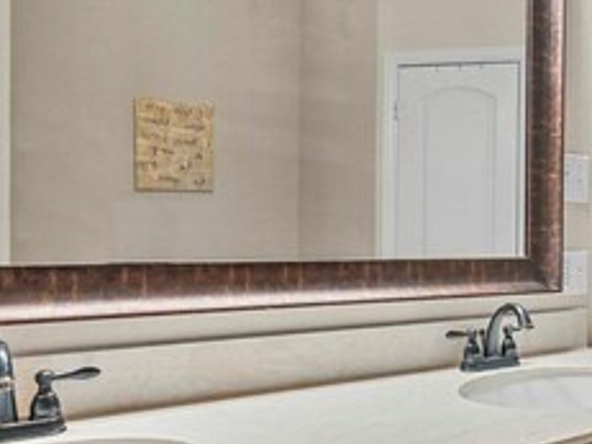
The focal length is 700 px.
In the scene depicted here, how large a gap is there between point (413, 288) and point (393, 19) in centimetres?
57

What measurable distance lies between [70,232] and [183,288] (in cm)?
19

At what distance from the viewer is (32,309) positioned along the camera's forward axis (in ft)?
3.94

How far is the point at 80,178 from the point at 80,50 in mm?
201

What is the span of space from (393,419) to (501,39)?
37.8 inches

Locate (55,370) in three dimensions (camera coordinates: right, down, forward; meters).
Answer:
(-0.34, 0.23, 1.19)

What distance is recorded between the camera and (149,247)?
1.28 metres

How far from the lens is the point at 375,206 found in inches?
57.5

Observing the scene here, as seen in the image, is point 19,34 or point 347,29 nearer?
point 19,34

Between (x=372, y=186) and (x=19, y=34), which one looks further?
(x=372, y=186)

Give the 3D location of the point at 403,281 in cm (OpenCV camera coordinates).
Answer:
(23, 12, 146)

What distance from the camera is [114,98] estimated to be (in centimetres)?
128

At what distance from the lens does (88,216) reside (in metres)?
1.25

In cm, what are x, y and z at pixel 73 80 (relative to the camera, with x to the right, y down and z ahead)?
(-32, -22, 126)

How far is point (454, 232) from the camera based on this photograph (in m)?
1.52

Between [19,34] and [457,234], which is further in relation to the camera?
[457,234]

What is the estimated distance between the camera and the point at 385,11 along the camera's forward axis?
1503mm

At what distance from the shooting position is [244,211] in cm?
135

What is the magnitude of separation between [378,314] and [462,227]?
0.28 meters

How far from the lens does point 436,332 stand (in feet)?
4.82

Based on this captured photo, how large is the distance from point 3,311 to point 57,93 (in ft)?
1.11
